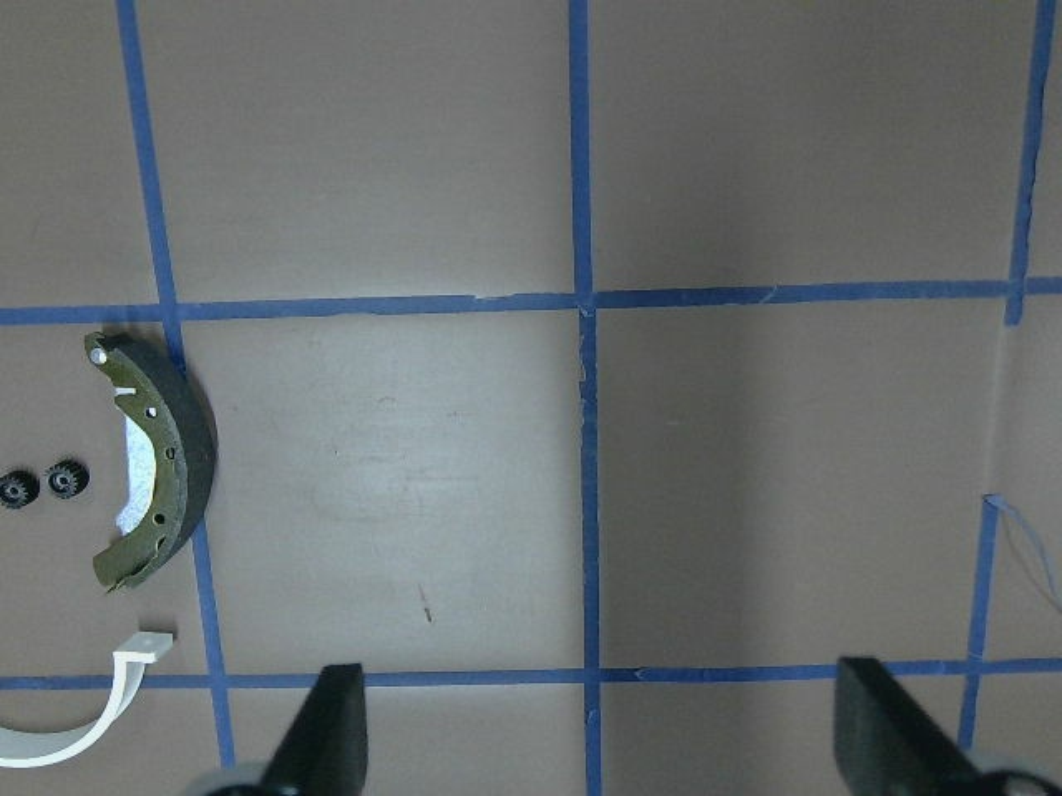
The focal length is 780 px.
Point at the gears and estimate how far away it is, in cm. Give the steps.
Position in the image: (65, 480)
Edge pixels: (47, 479), (88, 479)
Size in pixels = 88 - 47 = 41 px
Real size ≈ 2.5 cm
Depth = focal length × real size / size in pixels = 780 × 2.5 / 41 = 47.6 cm
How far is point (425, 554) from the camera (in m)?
0.482
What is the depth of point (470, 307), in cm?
44.1
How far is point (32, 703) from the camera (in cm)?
51.4
